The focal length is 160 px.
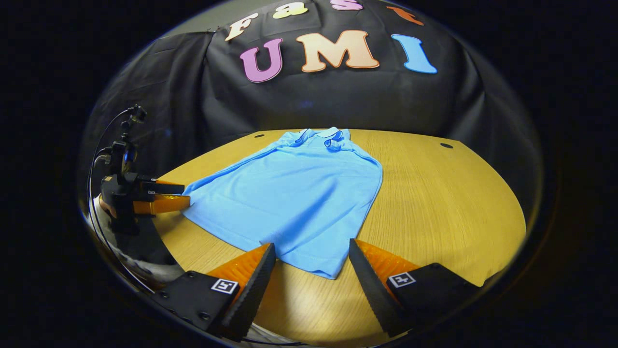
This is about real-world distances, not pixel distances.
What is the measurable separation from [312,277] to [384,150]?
1.338 ft

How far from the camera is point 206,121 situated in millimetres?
868

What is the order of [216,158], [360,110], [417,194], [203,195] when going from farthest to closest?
1. [360,110]
2. [216,158]
3. [203,195]
4. [417,194]

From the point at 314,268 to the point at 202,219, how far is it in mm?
191

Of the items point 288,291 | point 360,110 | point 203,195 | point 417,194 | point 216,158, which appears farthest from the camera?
point 360,110

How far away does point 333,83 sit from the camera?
23.18 inches

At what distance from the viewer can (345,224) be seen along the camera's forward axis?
174mm

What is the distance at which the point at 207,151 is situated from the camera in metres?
0.973

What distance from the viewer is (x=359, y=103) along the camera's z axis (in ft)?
2.005

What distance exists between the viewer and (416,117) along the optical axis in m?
0.535

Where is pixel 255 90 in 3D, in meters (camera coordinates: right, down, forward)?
(-0.306, -0.573, 0.713)

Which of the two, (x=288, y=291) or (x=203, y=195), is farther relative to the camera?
(x=203, y=195)

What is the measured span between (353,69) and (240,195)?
734 millimetres

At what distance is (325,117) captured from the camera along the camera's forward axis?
0.712 metres

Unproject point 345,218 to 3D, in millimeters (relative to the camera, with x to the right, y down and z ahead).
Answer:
(46, 56, 182)

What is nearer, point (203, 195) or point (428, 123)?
point (203, 195)

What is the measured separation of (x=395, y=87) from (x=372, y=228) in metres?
0.701

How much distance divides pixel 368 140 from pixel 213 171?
51.0 centimetres

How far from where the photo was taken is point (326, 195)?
0.756ft

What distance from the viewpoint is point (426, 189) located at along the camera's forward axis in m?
0.206

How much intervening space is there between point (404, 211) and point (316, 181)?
15.7 cm

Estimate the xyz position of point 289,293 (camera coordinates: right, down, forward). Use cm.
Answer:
(-1.7, 11.4, 10.0)
